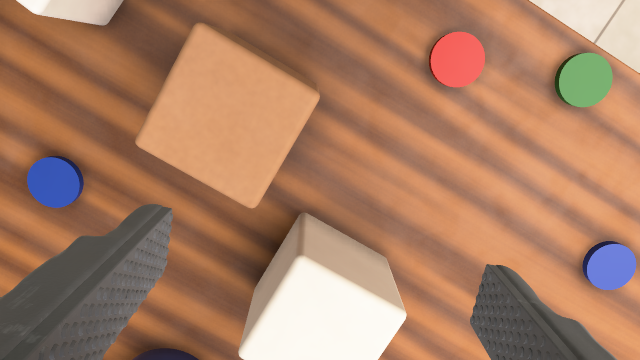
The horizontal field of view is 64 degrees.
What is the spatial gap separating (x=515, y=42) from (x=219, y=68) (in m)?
0.25

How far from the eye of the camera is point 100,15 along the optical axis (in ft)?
1.28

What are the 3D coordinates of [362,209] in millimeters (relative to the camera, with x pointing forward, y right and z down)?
(456, 38, 26)

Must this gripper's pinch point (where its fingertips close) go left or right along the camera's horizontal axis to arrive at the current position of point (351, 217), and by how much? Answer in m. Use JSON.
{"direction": "right", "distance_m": 0.026}

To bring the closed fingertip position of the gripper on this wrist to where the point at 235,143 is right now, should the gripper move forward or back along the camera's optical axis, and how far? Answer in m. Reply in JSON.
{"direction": "forward", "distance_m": 0.147}

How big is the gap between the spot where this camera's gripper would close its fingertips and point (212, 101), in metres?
0.18

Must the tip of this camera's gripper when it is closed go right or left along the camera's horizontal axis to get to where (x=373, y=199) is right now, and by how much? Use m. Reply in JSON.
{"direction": "right", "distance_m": 0.045}

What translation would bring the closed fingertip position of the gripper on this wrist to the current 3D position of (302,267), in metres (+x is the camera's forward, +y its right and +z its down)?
(0.167, -0.014, 0.028)

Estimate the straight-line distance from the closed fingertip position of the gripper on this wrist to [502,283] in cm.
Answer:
5.9

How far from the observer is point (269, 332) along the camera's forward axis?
360 mm

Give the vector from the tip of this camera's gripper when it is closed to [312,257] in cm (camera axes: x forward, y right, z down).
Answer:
(17.4, -0.7, 2.3)

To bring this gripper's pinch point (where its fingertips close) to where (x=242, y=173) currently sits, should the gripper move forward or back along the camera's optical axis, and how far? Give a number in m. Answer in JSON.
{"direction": "forward", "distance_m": 0.152}

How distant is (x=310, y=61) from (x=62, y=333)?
0.35 meters

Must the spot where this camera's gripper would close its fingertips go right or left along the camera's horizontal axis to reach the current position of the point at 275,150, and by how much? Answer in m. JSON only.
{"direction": "left", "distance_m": 0.031}

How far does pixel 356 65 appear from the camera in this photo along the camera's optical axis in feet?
1.40

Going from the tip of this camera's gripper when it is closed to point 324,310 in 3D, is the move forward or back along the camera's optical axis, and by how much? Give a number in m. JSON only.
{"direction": "forward", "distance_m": 0.174}

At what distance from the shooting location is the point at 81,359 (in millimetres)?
113

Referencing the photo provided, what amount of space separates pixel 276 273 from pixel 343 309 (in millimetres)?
64

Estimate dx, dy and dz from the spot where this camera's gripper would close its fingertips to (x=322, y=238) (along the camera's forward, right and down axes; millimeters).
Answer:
(226, 0, 15)

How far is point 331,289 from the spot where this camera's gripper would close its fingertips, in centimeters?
17.6
